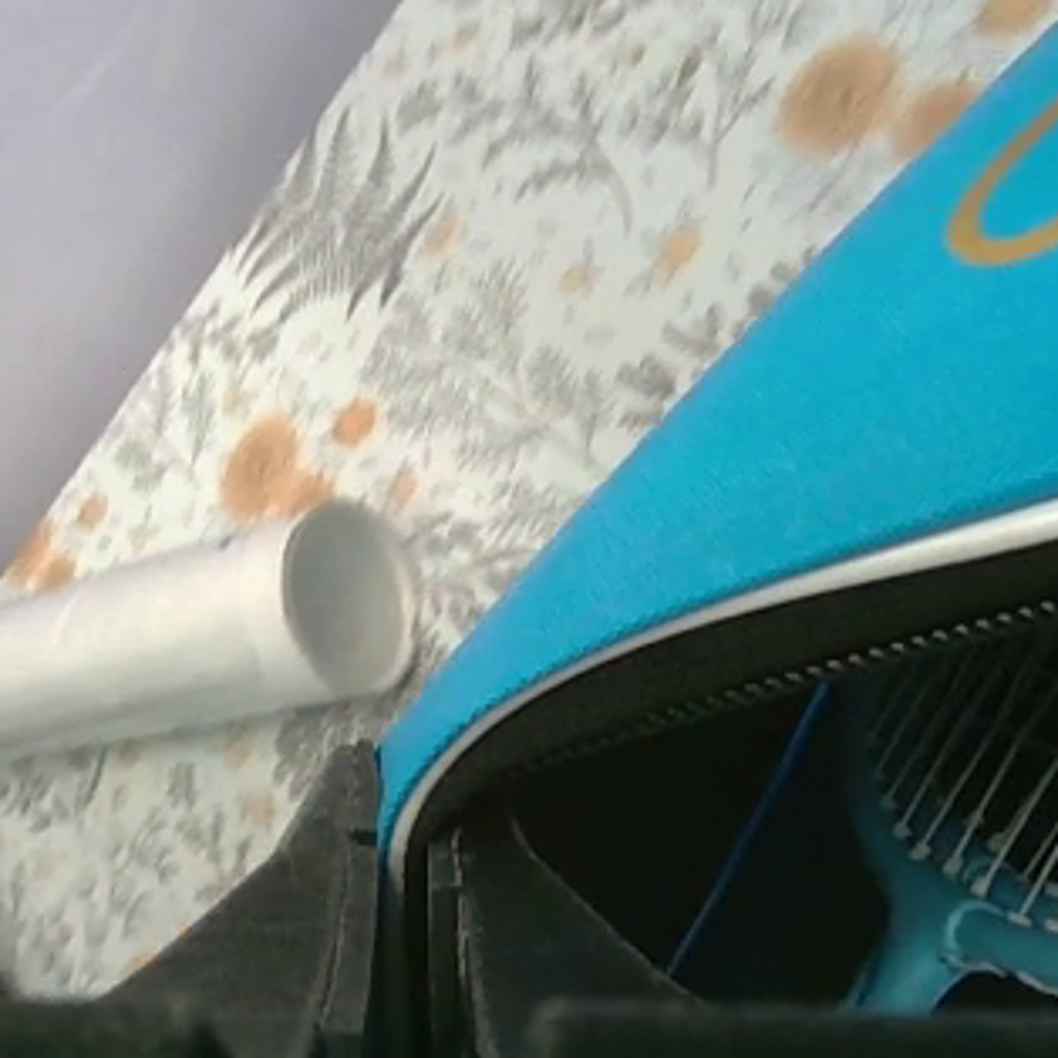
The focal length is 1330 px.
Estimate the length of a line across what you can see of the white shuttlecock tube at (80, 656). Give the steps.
Physical size ≈ 6.1 cm
Opposite edges: (60, 589), (107, 741)
Size in pixels = √((107 − 60)² + (741 − 589)²) = 159 px
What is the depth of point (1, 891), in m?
0.588
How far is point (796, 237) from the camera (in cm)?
40.9
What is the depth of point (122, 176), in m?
0.609
